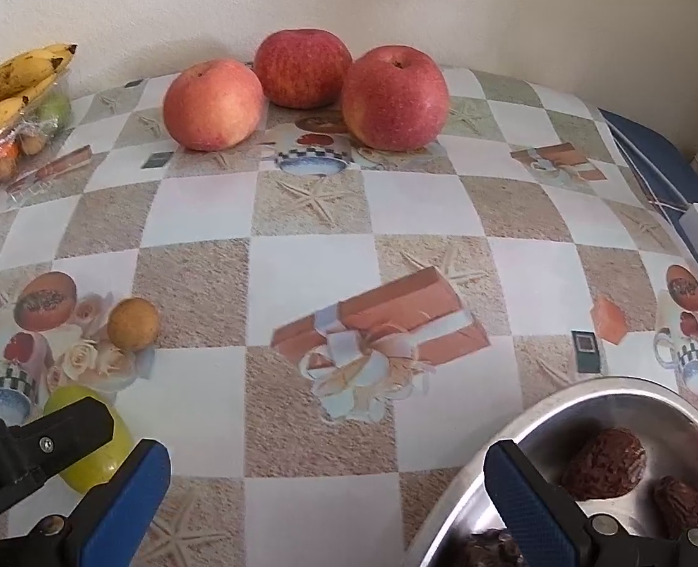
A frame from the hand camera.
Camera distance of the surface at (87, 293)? Approx. 18.0 centimeters
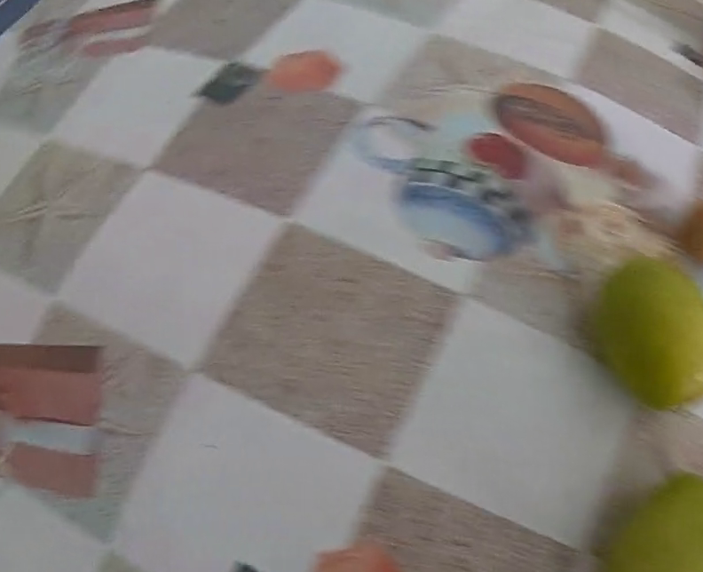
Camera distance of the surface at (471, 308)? Approx. 17.2 centimeters
